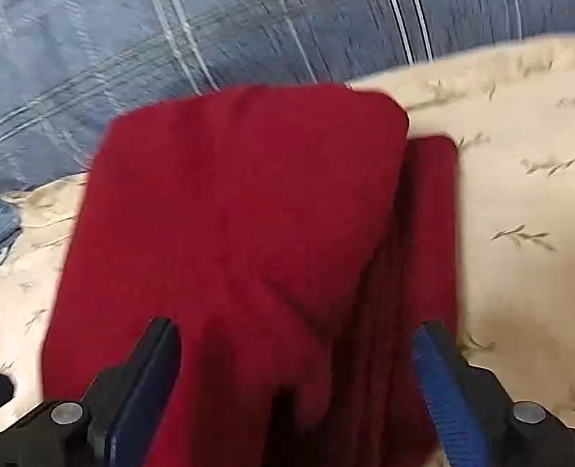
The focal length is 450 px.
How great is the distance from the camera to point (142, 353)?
9.8 cm

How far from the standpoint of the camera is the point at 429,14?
0.843 feet

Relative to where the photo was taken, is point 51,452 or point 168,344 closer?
point 51,452

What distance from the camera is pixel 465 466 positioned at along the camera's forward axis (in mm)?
75

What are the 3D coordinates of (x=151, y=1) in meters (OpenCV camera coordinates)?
(-0.099, -0.165, 0.276)

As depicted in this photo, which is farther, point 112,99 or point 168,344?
point 112,99

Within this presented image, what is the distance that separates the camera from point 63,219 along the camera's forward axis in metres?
0.37

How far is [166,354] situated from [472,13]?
0.28 metres

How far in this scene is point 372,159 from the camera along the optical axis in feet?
0.57

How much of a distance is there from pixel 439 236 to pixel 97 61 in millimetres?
282

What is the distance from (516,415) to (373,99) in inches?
5.99

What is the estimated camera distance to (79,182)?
0.38 metres

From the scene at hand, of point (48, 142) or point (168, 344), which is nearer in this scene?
point (168, 344)

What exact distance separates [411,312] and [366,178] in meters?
0.06

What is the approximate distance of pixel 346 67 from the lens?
29.6 cm

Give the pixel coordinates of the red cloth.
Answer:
(253, 234)

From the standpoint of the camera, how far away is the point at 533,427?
2.73 inches

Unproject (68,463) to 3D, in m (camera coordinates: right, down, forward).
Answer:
(-0.038, 0.041, 0.063)
